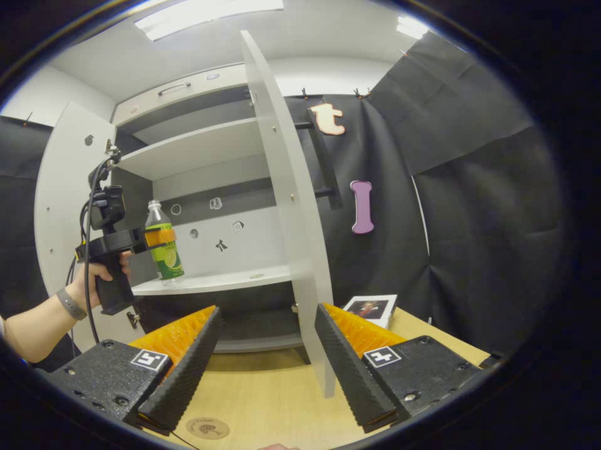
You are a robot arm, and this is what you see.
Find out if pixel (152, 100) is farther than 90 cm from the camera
no
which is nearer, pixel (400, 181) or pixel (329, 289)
pixel (329, 289)
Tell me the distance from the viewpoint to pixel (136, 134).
roughly 45.9 cm
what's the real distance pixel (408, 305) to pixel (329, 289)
roughly 111.0 cm
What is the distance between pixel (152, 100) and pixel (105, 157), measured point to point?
roughly 24.8 cm
